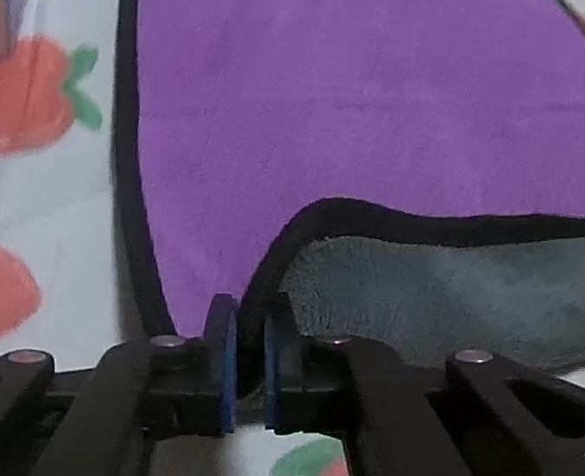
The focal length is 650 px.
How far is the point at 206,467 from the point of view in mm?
178

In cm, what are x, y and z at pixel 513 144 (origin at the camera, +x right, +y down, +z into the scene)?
(10.5, -4.2, 29.1)

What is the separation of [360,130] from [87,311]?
0.458 feet

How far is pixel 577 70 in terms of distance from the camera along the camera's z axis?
34.4 cm

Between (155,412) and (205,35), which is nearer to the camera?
(155,412)

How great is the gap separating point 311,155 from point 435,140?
6.1 centimetres

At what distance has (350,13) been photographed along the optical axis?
33.4 centimetres

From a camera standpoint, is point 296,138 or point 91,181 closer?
point 91,181

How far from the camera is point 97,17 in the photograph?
297 millimetres

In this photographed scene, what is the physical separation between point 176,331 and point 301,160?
0.092m

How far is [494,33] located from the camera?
0.350m

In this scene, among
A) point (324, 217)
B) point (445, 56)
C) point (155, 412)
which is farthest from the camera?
point (445, 56)

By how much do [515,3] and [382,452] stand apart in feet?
1.241

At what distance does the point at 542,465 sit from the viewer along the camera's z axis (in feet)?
0.223

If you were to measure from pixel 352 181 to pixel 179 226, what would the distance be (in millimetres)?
73

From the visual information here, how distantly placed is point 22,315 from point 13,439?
127mm

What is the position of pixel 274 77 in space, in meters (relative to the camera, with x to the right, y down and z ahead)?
(-0.008, -0.072, 0.285)

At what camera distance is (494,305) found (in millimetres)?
211

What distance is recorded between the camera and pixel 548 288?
0.723 feet

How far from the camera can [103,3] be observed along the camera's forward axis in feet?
0.998

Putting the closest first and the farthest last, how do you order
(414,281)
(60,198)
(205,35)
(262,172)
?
1. (414,281)
2. (60,198)
3. (262,172)
4. (205,35)

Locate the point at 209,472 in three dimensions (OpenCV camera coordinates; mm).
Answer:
(-23, 68, 178)

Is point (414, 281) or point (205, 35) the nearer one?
point (414, 281)
